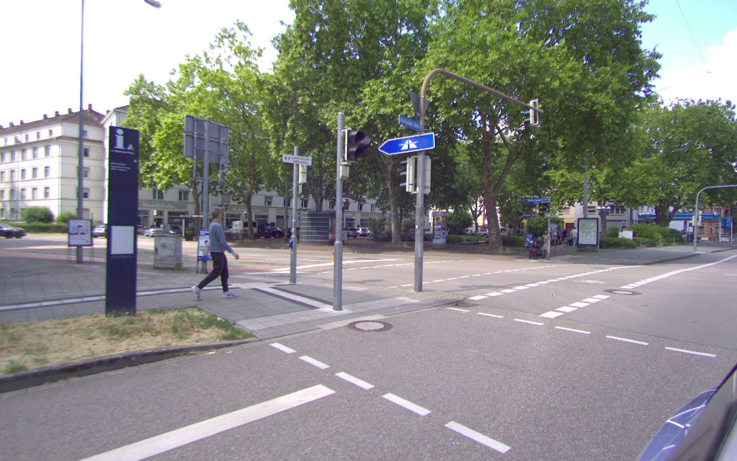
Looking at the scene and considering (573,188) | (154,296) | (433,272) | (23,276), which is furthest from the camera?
(573,188)

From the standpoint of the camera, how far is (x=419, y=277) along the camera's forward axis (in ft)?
39.5

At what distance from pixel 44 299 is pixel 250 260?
1097 cm

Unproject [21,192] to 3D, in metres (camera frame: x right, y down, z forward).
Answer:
(-55.33, -5.87, 61.79)

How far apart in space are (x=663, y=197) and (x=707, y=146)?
12.8 m

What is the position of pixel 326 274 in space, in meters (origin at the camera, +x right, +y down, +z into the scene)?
(-1.39, 1.39, 12.78)

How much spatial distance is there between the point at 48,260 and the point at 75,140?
176 ft

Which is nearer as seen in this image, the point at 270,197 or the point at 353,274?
the point at 353,274

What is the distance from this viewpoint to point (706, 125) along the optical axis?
5248cm

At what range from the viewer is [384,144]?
956cm

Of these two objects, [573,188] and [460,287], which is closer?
[460,287]

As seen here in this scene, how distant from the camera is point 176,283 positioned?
9.19 meters

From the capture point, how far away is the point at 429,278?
39.2 feet

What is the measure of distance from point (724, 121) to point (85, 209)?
8582cm

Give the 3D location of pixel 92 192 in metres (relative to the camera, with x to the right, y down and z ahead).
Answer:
(-41.82, -5.53, 58.86)

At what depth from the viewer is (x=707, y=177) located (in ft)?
155

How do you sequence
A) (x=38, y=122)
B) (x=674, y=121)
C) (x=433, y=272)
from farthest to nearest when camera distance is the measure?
(x=38, y=122) → (x=674, y=121) → (x=433, y=272)

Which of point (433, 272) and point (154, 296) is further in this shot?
point (433, 272)

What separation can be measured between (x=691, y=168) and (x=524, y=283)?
55690 millimetres

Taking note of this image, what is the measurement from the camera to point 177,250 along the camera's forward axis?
11877 mm

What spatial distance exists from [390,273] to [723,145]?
199 ft

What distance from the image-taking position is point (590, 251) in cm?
2627

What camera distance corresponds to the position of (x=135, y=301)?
7216 mm
